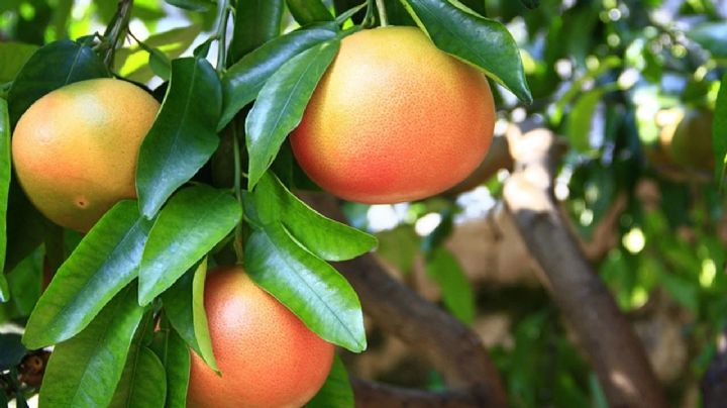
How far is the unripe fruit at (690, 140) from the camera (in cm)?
122.9
